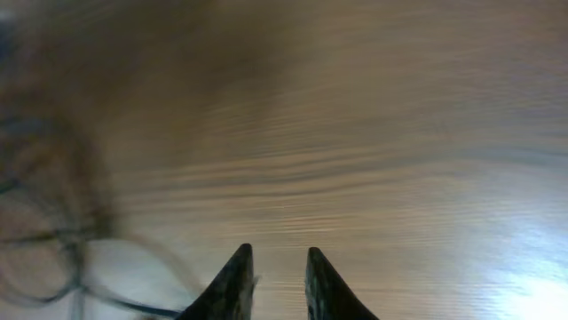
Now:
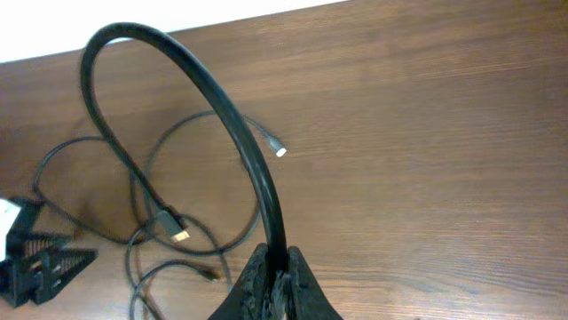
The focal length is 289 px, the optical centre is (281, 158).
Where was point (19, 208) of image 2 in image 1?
out of view
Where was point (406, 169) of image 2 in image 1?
out of view
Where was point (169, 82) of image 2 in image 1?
out of view
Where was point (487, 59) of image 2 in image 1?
out of view
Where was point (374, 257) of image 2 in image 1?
[419, 118]
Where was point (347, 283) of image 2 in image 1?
[367, 178]
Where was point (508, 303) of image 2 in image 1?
out of view
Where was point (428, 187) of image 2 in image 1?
out of view
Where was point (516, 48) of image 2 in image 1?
out of view
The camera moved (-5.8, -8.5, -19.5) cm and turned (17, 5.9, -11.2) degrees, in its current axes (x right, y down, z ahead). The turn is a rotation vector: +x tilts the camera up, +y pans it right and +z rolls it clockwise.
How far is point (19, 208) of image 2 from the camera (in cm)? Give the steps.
In image 1: out of view, so can't triangulate
Estimated depth ≈ 36.4 cm
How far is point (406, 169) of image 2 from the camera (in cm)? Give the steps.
In image 1: out of view, so can't triangulate
Estimated depth ≈ 38.7 cm
